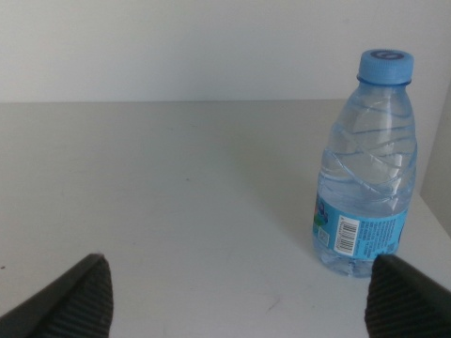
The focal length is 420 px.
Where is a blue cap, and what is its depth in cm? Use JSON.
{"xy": [385, 64], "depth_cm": 24.6}
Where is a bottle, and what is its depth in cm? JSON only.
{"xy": [366, 175], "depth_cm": 27.4}
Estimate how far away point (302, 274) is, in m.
0.33
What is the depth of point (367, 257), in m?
0.30
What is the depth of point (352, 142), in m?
0.28
